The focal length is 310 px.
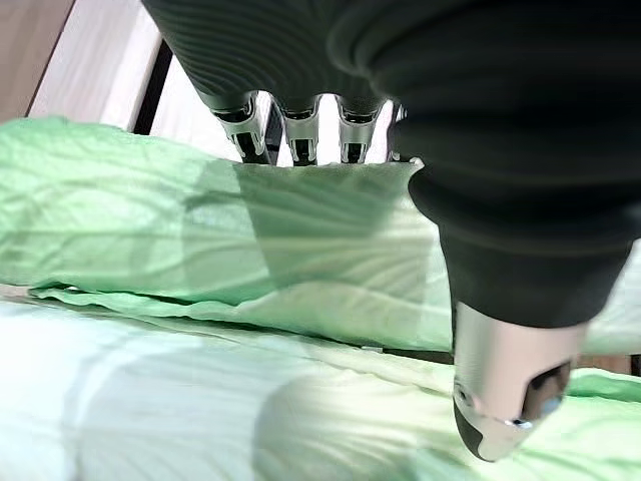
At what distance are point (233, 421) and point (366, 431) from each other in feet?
0.17

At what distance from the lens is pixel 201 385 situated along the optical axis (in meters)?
0.13

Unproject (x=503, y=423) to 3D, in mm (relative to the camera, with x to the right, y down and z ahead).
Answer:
(45, 42, 81)

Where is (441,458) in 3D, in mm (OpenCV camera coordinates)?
(44, 77, 122)

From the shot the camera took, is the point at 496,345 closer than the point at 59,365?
Yes

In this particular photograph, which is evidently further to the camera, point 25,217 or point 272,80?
point 25,217

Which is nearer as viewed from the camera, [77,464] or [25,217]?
[77,464]

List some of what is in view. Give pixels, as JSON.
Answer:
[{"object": "green leafy cabbage", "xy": [201, 229]}]

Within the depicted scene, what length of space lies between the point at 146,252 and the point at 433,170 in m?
0.14

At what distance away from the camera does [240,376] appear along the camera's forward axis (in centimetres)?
13.4

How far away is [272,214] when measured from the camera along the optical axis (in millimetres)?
140

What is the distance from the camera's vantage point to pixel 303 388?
5.20 inches

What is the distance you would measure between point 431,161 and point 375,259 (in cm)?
7.5

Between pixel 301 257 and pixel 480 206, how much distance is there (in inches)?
3.48

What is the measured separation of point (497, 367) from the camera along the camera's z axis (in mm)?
74

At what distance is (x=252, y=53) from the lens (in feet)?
0.24

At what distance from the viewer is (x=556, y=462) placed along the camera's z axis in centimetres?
12.5

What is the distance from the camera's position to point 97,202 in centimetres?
15.1
